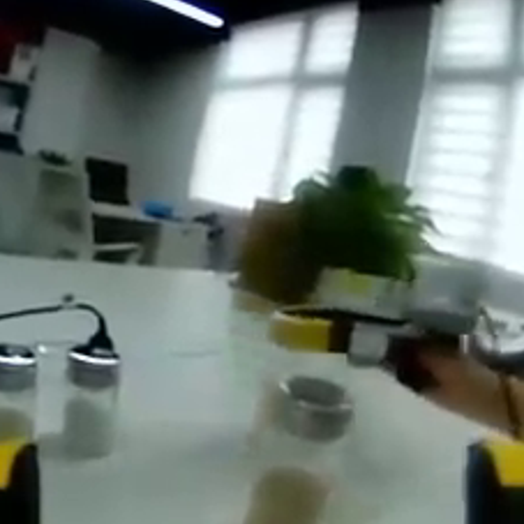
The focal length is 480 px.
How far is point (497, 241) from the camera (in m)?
2.375
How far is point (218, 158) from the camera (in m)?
4.286
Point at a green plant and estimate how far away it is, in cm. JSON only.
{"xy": [363, 225], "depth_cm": 109.1}
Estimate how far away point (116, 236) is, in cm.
320.1
